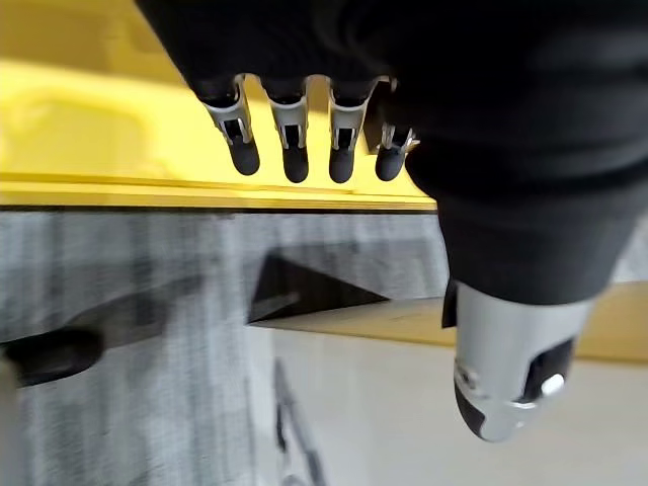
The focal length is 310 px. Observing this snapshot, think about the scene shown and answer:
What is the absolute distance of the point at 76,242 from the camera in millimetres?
488

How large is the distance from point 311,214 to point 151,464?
1.688ft

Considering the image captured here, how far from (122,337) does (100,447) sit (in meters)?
0.15

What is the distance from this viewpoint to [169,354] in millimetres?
497

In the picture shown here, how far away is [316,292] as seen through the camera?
0.64 metres

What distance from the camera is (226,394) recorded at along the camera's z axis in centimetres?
52.3

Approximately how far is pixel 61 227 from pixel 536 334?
63.7cm

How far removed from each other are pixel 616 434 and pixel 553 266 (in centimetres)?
9.2

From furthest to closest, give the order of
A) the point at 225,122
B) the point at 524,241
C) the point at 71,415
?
the point at 71,415, the point at 225,122, the point at 524,241

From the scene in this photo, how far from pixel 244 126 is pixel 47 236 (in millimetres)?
537

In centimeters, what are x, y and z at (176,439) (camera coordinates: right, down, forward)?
(-24.8, 29.6, 48.0)

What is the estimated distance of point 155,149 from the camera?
36.1 cm

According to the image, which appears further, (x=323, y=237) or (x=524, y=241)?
(x=323, y=237)

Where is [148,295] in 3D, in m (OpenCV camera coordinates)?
(-0.312, 0.072, 0.513)

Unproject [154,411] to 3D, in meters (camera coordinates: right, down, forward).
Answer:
(-0.279, 0.248, 0.474)

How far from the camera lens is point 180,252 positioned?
1.798 ft

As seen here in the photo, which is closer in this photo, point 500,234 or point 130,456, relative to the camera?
point 500,234

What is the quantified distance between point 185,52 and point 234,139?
0.243ft

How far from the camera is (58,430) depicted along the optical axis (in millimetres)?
420

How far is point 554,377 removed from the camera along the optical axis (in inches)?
3.80

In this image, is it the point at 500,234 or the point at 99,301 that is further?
the point at 99,301

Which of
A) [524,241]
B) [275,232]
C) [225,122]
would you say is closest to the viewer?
[524,241]

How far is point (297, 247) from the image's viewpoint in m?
0.64
